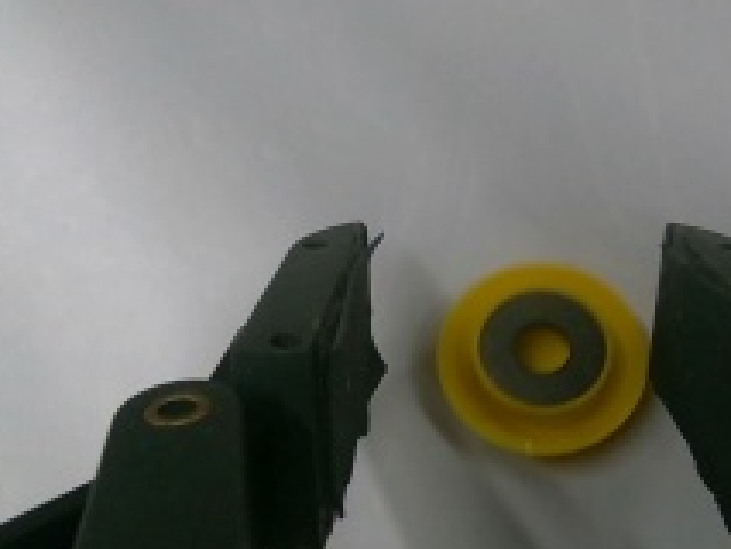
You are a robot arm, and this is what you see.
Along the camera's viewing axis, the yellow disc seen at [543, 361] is 10.6 cm out.
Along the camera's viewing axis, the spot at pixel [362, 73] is 14.6 cm out.
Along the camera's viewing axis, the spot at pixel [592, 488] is 10.1 cm out.
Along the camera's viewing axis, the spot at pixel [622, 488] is 10.0 cm out.
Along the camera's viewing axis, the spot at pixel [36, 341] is 13.0 cm out.
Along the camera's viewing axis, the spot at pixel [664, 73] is 13.3 cm out.
